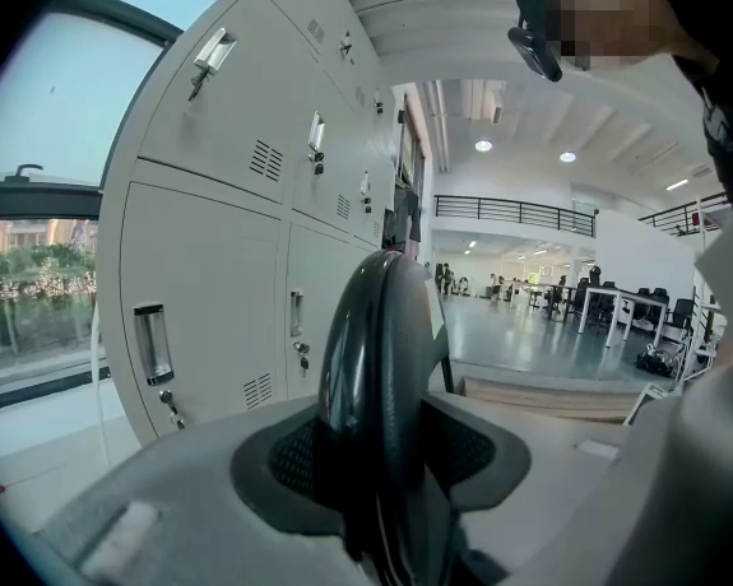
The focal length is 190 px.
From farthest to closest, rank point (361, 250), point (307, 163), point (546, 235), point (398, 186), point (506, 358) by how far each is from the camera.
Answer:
point (546, 235) → point (398, 186) → point (506, 358) → point (361, 250) → point (307, 163)

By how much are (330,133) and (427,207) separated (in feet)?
20.072

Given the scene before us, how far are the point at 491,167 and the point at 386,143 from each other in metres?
7.212

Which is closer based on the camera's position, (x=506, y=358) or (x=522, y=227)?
(x=506, y=358)

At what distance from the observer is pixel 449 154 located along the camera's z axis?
18.707ft

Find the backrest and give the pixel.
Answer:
(379, 349)

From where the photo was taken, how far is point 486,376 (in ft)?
3.627

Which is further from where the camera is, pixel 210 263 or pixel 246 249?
pixel 246 249

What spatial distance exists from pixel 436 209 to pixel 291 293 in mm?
7387

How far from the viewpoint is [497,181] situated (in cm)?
534.1

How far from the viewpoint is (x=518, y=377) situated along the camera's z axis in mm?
1015

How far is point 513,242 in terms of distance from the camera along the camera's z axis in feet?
18.237

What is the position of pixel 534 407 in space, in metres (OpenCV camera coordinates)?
(0.949, 0.649, 0.767)

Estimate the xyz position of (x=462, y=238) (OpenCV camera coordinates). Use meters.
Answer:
(3.422, -1.978, 6.349)

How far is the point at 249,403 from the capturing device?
0.316 m

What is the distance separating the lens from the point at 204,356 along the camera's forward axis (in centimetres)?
23.8

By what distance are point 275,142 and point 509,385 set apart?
1.601 meters

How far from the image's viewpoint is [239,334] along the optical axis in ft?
0.973
